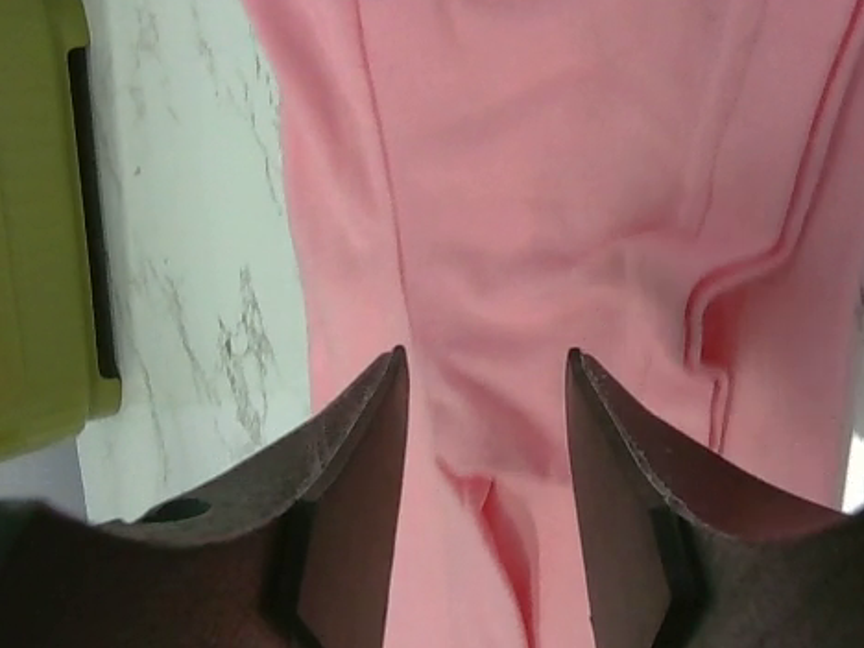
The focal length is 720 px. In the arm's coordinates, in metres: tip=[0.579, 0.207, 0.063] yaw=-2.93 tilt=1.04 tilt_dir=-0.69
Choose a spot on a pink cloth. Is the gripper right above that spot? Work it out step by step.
Pink cloth: at (578, 54)
Going straight down, the gripper lands at: (621, 335)
Offset right in the image ≈ -0.012 m
Offset up in the image ≈ 0.069 m
Image right, in the arm's axes = (cos(yaw), sin(yaw)) = (cos(-2.93), sin(-2.93)) = (-0.978, -0.210)
Image up, in the arm's axes = (-sin(yaw), cos(yaw)) = (0.210, -0.978)
Move = offset right × image right + offset up × image up = -0.012 × (-0.978, -0.210) + 0.069 × (0.210, -0.978) = (0.026, -0.065) m
Target = tip + move = (0.579, 0.207) + (0.026, -0.065) = (0.605, 0.142) m
Distance to move = √(0.026² + (-0.065)²) = 0.070 m
Lined up (within 0.02 m)? 0.070 ≥ 0.02, so no
